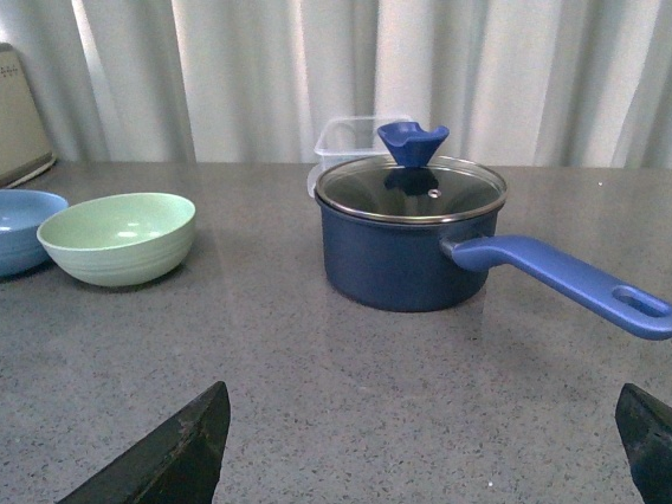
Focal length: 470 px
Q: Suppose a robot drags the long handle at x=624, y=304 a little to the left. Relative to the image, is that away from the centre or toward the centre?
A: Toward the centre
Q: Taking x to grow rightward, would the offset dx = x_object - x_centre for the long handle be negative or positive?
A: Positive
